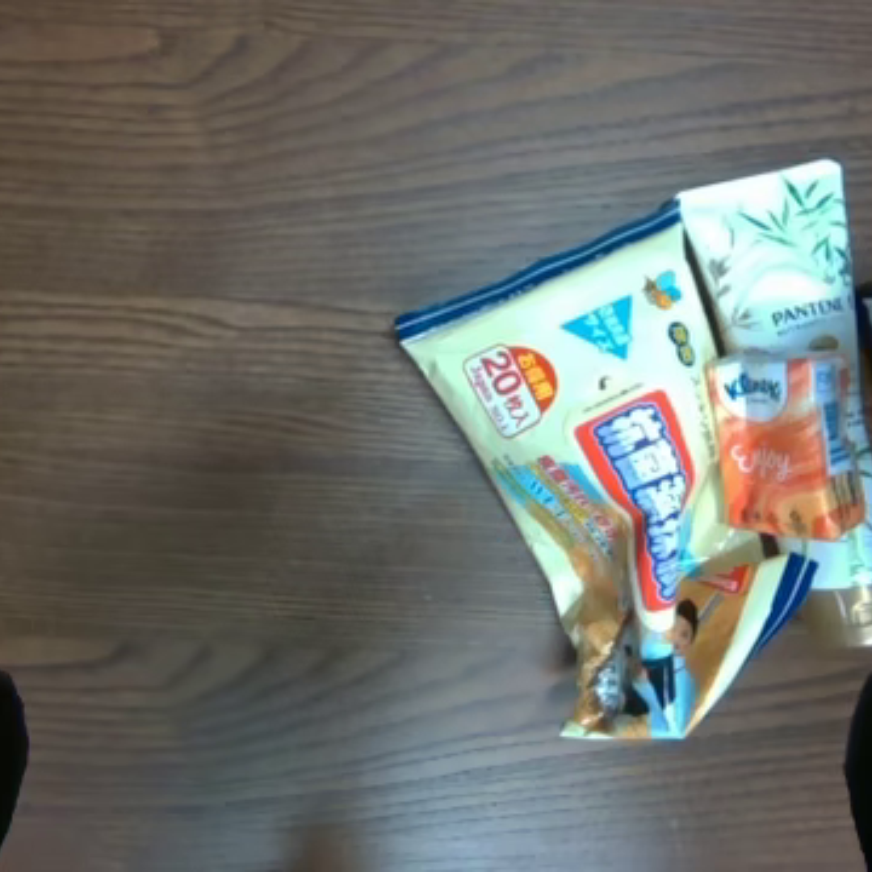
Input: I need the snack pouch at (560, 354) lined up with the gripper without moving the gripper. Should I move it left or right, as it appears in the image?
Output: Left.
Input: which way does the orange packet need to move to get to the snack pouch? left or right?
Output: Left.
